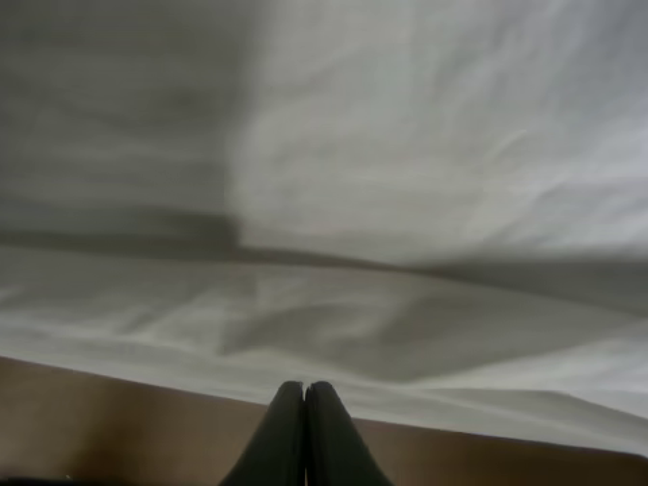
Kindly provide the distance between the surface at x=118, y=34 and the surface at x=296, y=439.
about 91 millimetres
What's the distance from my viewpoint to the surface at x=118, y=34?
about 95 millimetres
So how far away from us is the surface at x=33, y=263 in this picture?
about 158 millimetres
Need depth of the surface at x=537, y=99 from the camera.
about 87 millimetres
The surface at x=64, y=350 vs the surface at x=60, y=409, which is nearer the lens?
the surface at x=64, y=350
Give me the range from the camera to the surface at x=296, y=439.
about 67 millimetres
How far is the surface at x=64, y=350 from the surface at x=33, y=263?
about 51 millimetres
